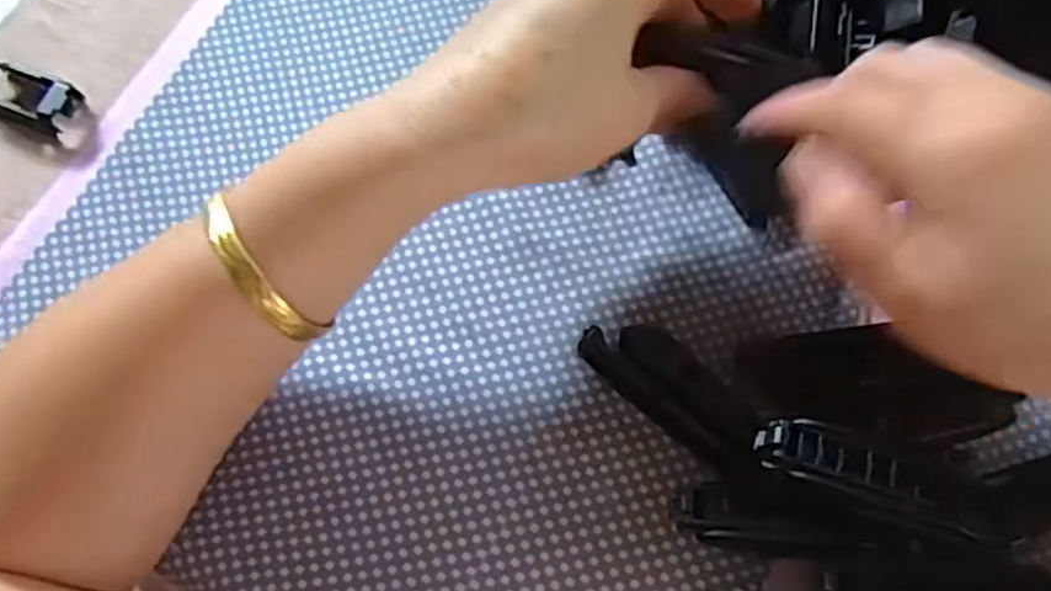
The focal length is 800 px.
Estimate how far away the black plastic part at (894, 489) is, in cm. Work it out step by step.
Edges: (754, 440), (1002, 521)
Actual size ≈ 8.0 cm
Apparent size = sqrt((1002 - 754)^2 + (521 - 440)^2) = 261 px
Depth = focal length * actual size / apparent size = 800 * 8.0 / 261 = 24.5 cm
